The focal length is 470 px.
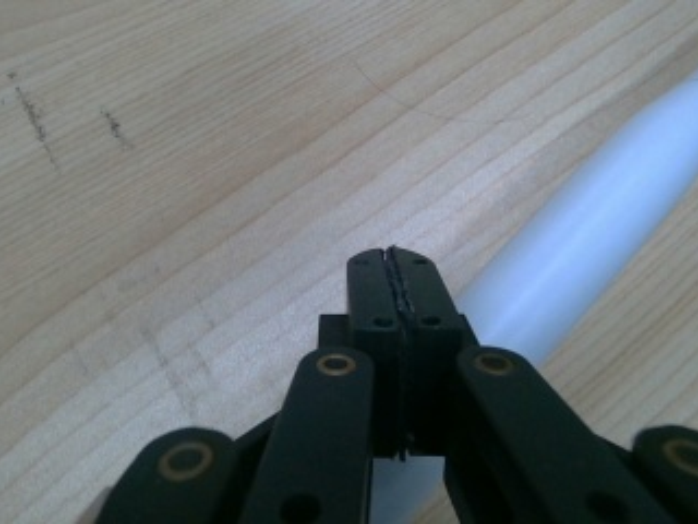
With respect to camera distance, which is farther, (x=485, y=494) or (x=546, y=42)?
(x=546, y=42)

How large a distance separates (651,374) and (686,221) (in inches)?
1.80

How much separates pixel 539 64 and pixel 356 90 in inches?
2.32

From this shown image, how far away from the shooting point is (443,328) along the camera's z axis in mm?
76

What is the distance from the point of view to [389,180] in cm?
13.9

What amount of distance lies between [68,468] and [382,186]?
11.2 centimetres

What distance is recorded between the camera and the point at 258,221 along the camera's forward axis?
136 millimetres

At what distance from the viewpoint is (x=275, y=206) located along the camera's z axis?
0.450 ft

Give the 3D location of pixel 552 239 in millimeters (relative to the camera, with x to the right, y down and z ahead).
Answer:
(49, -6, 116)

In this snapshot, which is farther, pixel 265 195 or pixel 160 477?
pixel 265 195

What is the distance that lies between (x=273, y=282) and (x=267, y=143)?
0.144 ft

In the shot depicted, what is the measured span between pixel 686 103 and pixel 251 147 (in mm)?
125

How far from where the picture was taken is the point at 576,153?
0.14 meters

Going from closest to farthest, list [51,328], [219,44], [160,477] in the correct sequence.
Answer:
[160,477], [51,328], [219,44]

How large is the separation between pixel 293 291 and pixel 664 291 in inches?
3.98

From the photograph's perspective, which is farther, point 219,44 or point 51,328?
point 219,44

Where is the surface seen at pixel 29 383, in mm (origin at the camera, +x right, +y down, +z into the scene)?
(-86, 32, 123)

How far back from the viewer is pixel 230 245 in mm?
134

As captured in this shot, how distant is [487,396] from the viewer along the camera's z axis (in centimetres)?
6.4

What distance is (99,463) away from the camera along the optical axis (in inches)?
4.62

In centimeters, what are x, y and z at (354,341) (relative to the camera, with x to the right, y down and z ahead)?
(0.1, 1.3, 7.7)

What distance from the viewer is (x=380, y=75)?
0.491 feet

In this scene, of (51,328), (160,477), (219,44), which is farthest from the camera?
(219,44)
